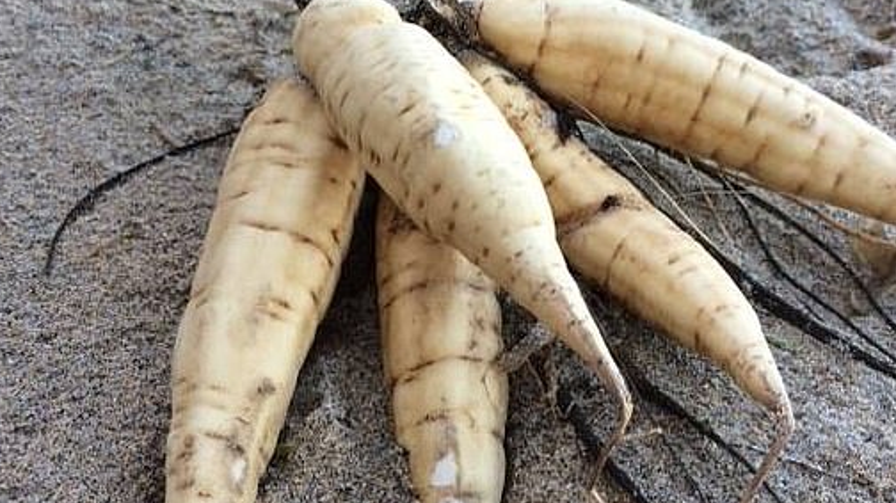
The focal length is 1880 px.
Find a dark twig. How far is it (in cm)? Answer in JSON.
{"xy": [120, 182], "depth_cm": 51.2}
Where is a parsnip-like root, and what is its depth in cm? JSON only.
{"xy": [447, 159], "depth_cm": 43.5}
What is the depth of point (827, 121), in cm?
48.5
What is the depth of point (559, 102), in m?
0.494
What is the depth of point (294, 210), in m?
0.457
